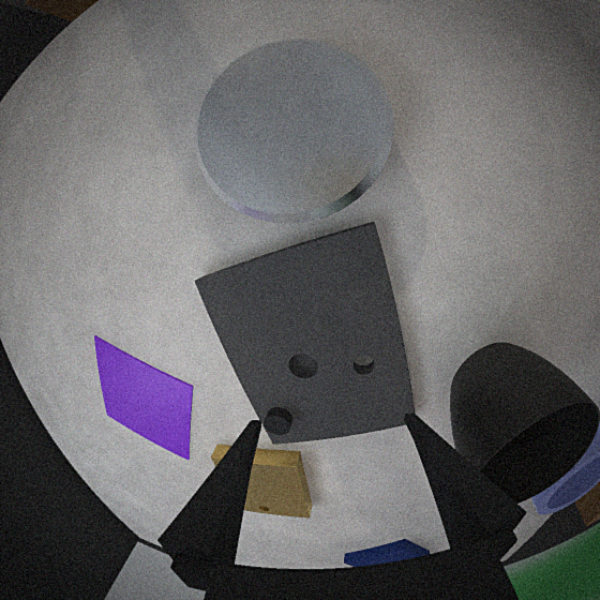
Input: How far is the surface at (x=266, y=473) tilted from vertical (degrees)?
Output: 90
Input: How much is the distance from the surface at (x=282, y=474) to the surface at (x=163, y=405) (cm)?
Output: 11
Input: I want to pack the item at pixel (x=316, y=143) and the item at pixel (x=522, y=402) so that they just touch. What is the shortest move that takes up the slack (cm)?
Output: 11
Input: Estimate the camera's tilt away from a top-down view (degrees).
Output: 22
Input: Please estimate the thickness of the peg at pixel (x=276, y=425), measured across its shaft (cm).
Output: 2
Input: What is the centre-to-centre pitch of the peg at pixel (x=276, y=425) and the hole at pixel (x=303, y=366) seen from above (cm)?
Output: 5
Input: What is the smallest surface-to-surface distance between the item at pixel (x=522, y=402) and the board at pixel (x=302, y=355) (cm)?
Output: 2
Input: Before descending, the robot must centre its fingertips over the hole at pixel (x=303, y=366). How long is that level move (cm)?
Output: 2
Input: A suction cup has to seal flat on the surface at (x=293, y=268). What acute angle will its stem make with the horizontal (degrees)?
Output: 90
